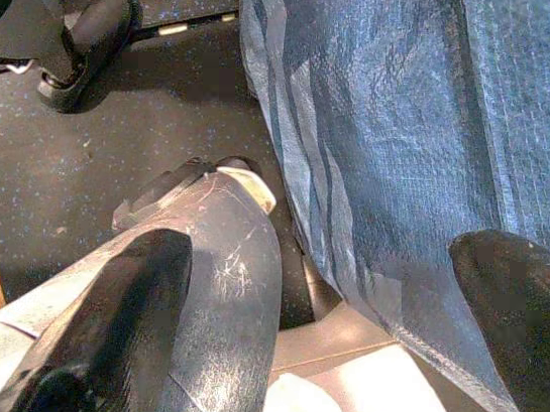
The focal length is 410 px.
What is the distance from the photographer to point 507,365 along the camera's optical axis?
0.276ft

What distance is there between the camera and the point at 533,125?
108 mm

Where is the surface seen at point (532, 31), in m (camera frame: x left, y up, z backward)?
(-0.064, 0.044, -0.101)

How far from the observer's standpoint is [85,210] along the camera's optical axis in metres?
0.64

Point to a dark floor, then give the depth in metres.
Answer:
[97, 167], 0.624 metres

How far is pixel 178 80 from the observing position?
23.59 inches

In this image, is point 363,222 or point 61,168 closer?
point 363,222

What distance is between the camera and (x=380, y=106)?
0.17m

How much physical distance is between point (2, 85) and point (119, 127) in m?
0.18

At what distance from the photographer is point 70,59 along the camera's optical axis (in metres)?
0.52

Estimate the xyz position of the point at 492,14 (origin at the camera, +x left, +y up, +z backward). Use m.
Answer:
(-0.059, 0.052, -0.108)

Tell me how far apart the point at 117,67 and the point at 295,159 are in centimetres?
39.7

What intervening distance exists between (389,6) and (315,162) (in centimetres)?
14.0

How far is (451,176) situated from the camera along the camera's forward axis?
0.481 ft

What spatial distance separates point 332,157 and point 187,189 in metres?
0.09

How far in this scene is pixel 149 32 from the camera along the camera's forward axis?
592 millimetres

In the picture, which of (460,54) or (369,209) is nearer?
(460,54)

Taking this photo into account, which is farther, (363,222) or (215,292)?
(363,222)
